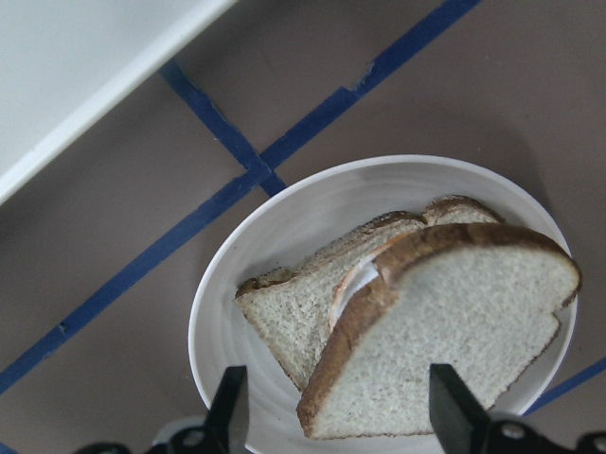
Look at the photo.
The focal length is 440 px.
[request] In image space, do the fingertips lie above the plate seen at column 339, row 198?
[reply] No.
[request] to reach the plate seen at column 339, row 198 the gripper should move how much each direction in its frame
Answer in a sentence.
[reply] Relative to the gripper's fingertips, the plate seen at column 339, row 198 is positioned 0.004 m to the right, 0.068 m up and 0.052 m forward.
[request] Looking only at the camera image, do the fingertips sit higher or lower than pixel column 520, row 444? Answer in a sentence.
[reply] The fingertips are higher in the camera image.
